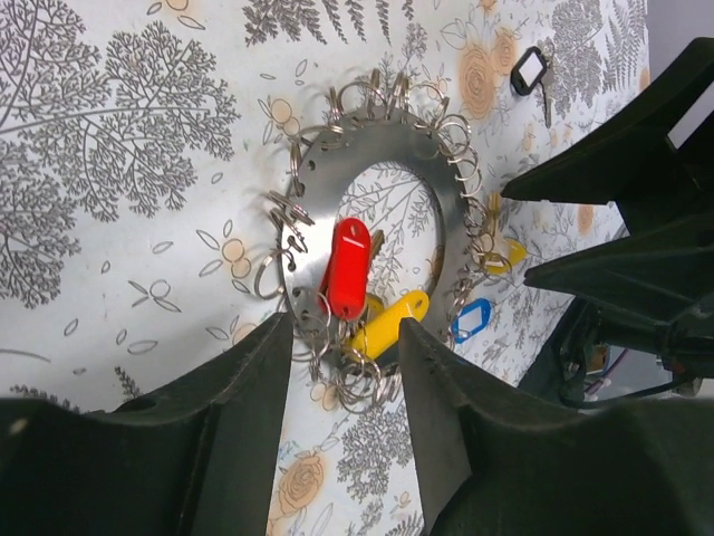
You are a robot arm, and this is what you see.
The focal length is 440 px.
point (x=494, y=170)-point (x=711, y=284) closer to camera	point (x=711, y=284)
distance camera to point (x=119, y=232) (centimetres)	14.4
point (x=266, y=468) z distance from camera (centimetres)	10.6
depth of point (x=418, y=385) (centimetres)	10.4
